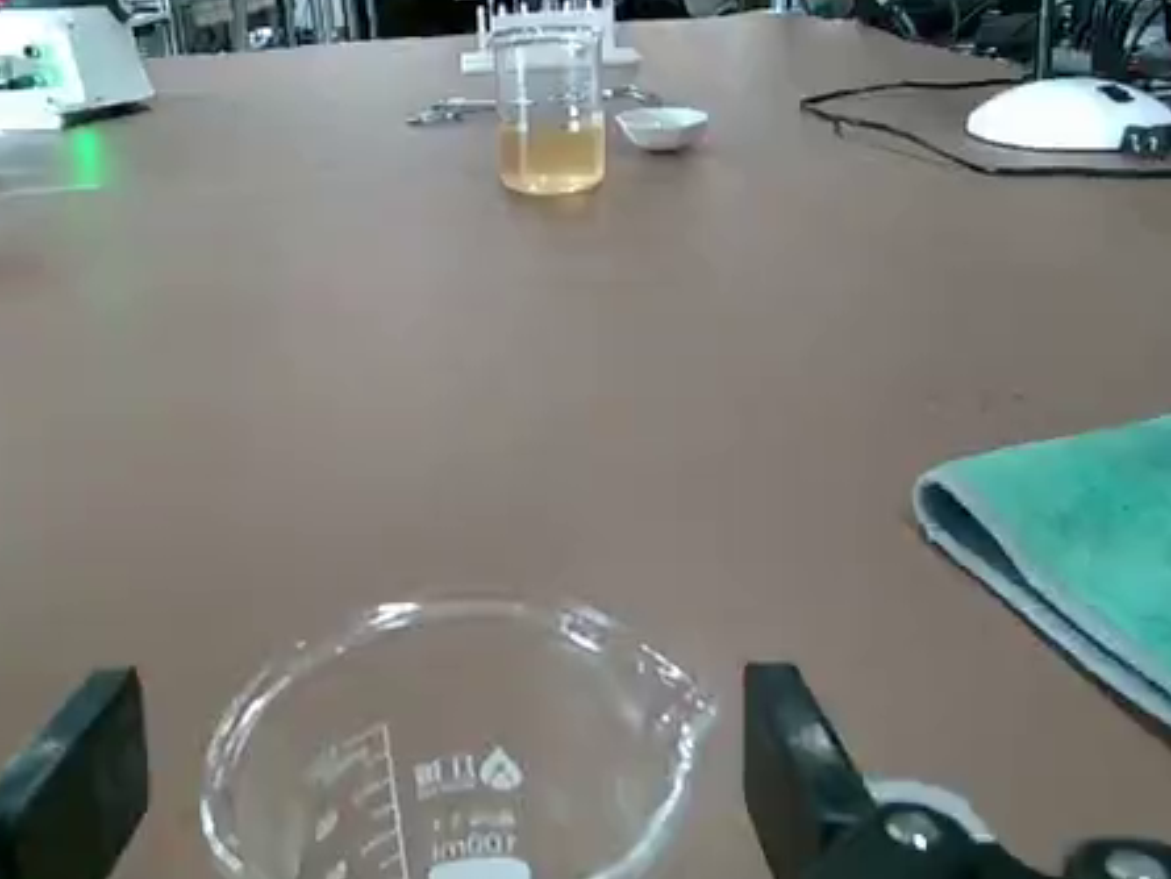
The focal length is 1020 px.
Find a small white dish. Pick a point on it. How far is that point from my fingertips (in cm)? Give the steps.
Where the fingertips would meet: at (452, 669), depth: about 15.6 cm
Small white dish: at (667, 130), depth: about 73.7 cm
Ahead = object depth - fingertip depth = 73.7 - 15.6 = 58.1 cm
Right of the fingertips: about 12.3 cm
Down from the fingertips: about -18.6 cm
Straight-line distance = sqrt(ahead^2 + right^2 + down^2) = sqrt(58.1^2 + 12.3^2 + (-18.6)^2) = 62.2 cm
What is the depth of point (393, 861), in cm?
15.3
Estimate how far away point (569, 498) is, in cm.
31.1
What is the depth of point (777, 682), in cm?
12.9
